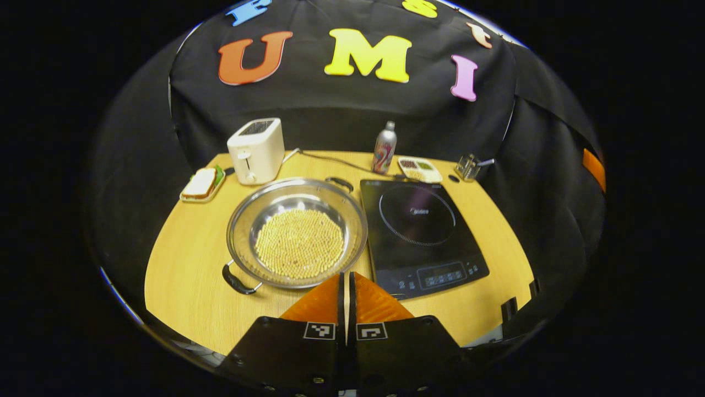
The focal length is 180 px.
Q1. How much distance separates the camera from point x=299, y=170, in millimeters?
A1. 550 millimeters

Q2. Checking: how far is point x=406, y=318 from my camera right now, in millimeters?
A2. 75 millimeters

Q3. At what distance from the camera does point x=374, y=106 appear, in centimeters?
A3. 61.5 centimeters

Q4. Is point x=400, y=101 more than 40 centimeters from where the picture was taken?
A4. yes

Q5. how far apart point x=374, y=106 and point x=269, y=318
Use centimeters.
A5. 75.9 centimeters

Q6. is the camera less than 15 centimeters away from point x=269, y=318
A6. yes

